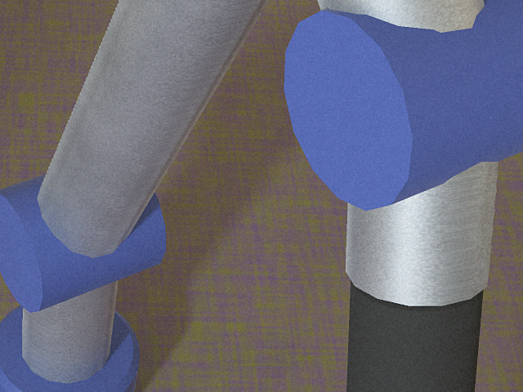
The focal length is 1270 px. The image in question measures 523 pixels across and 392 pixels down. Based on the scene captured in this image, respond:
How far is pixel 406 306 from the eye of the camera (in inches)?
16.82

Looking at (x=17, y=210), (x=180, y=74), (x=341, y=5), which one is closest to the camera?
(x=341, y=5)

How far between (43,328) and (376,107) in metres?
0.348

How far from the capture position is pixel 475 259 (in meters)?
0.423

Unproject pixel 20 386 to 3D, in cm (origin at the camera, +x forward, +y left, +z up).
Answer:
(70.6, 13.4, -10.6)

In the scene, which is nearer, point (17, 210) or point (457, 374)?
point (457, 374)

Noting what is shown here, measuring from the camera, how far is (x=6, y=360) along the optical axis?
0.717 m

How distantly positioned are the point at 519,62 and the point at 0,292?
18.83 inches

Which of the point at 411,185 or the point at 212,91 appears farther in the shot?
the point at 212,91

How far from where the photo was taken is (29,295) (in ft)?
2.103

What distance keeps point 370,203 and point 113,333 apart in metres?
0.367

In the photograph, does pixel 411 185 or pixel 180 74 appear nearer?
pixel 411 185

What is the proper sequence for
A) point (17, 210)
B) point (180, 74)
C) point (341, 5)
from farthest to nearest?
point (17, 210) → point (180, 74) → point (341, 5)

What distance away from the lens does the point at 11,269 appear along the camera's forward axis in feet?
2.141

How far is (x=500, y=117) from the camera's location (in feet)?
1.296

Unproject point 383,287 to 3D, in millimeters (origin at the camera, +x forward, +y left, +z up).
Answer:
(425, -41, -31)

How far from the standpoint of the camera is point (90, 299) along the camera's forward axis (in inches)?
26.16

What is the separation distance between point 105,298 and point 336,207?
0.858 ft

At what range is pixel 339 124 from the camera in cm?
40.5

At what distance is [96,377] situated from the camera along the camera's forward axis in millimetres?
718

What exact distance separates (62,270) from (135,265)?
0.145 ft

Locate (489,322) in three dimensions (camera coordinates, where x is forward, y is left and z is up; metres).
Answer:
(0.841, -0.151, -0.084)

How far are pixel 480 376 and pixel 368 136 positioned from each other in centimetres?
44.8
